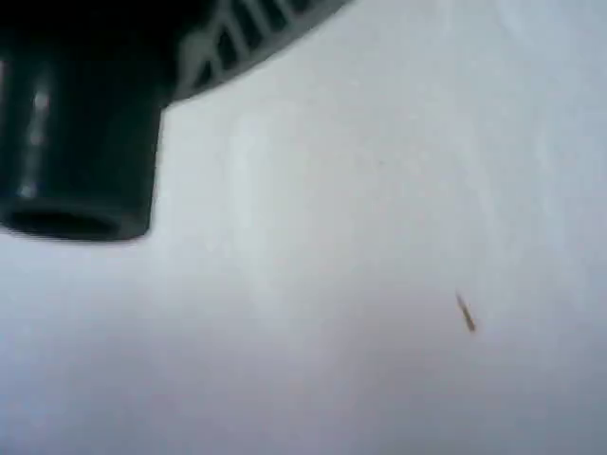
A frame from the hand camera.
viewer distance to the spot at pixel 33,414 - 2.5in
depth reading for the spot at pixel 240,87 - 3.3in
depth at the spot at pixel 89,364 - 2.7in
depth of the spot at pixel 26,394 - 2.5in
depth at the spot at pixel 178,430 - 2.7in
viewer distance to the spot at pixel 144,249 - 2.9in
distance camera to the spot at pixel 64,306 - 2.7in
